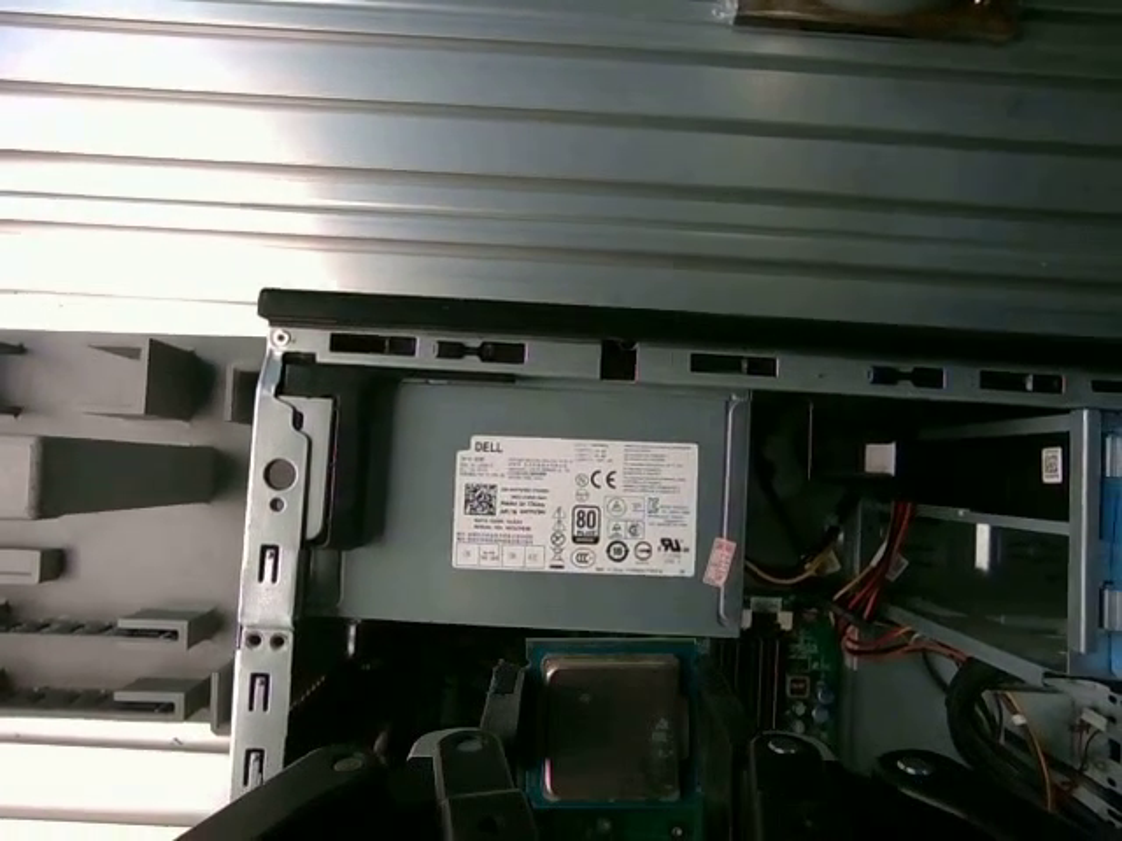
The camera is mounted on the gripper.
> Quick check: the grey power-supply box wider than 5 centimetres?
yes
> What is the length of the grey power-supply box at its widest or tallest, whichever is longer?
It's about 11.4 centimetres long.
> Nearer to camera: the cpu, or the grey power-supply box?
The closer one is the cpu.
